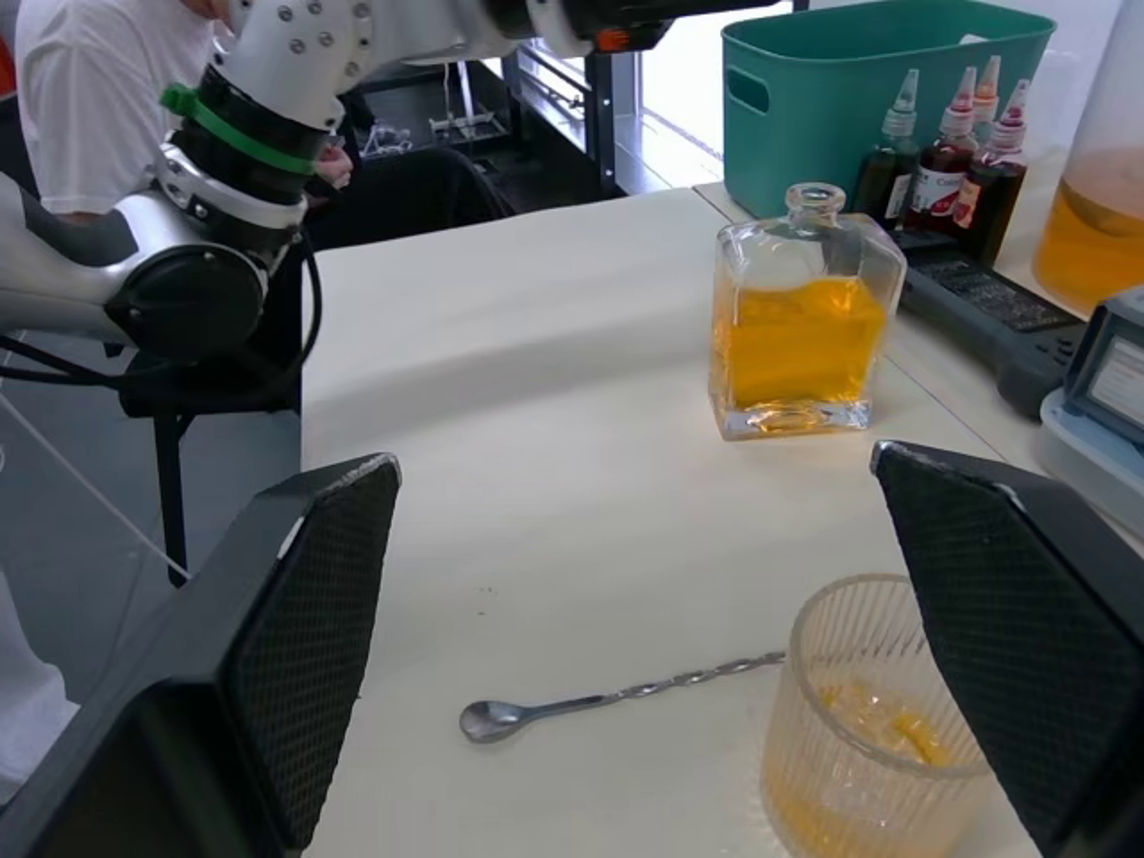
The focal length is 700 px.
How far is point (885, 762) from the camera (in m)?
0.19
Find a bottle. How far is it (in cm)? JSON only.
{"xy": [942, 165], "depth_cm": 52.7}
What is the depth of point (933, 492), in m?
0.09
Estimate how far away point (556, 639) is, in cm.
32.4
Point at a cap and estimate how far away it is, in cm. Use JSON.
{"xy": [900, 124], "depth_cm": 52.6}
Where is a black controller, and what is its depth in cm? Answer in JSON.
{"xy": [1007, 326], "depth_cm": 43.9}
